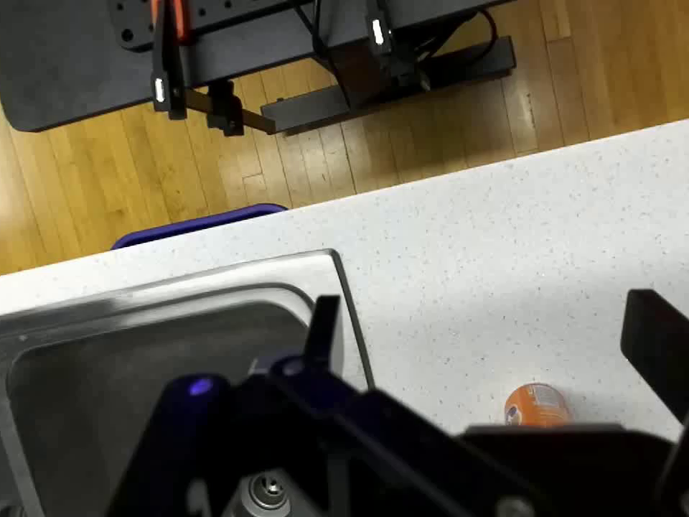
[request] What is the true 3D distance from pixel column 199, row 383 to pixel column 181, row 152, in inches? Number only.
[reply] 56.0
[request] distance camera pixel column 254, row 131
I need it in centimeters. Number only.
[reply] 138.1
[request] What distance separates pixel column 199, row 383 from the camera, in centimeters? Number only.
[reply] 11.0
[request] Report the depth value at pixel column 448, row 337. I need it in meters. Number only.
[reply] 0.495
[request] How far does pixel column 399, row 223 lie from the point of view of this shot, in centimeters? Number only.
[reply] 49.2
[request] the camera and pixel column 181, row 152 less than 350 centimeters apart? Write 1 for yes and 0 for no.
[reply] 1
